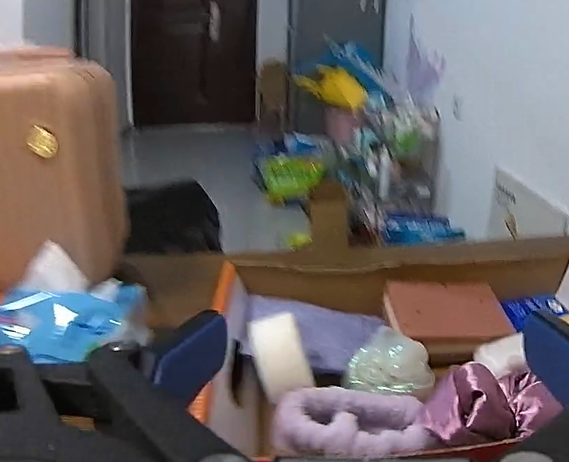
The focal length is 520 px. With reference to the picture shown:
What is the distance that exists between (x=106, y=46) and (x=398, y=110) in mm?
2774

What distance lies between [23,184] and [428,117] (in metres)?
1.81

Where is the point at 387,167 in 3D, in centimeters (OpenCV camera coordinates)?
(41.9, -26.1, 209.7)

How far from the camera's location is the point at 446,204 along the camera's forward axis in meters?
1.96

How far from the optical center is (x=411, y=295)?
1.403 feet

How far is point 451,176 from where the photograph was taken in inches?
74.82

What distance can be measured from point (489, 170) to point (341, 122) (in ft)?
3.85

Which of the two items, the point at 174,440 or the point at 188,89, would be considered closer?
the point at 174,440

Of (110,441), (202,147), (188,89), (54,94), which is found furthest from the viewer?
(188,89)

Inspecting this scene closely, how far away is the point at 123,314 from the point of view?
395 mm

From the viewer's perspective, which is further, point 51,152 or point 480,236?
point 480,236

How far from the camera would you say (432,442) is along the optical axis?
25.6 centimetres

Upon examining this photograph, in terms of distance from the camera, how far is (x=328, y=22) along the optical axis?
9.194ft

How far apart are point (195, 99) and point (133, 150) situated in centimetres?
91.0

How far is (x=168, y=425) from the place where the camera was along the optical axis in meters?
0.07

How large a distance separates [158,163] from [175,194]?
2.68 meters

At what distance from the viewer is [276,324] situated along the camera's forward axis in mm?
336

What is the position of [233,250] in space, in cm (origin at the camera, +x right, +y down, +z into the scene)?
(-23.7, 8.9, 239.9)

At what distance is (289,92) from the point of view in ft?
10.03

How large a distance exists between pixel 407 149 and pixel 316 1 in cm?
129.5

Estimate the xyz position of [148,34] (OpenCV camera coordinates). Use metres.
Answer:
(-1.284, -1.728, 4.368)

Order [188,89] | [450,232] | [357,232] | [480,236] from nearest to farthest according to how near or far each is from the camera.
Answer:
1. [480,236]
2. [450,232]
3. [357,232]
4. [188,89]

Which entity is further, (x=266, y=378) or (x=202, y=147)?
(x=202, y=147)
